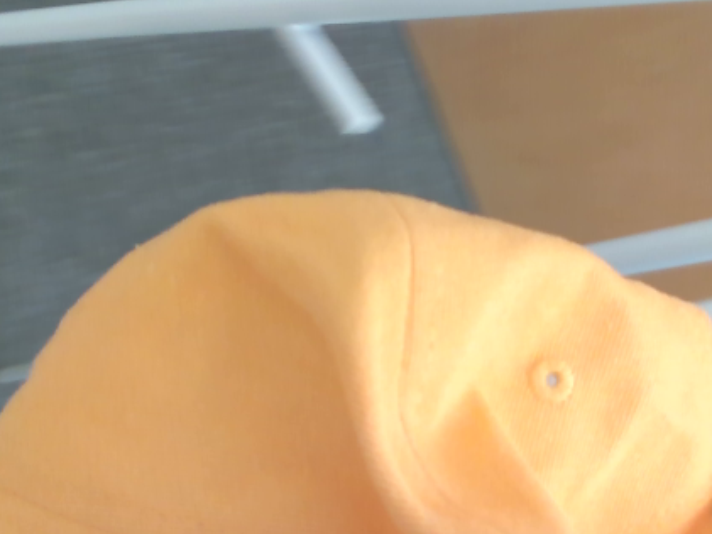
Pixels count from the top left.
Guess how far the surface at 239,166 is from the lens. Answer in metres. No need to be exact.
The surface at 239,166 sits about 1.6m away.
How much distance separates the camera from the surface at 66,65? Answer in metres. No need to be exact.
Around 1.4m.
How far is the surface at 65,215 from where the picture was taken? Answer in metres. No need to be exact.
About 1.4m from the camera.
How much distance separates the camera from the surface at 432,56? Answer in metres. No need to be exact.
Roughly 1.8m.
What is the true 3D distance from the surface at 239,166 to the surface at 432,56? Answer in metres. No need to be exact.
That's roughly 0.4m.
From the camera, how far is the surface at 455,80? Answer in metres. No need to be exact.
I'd say 1.8m.
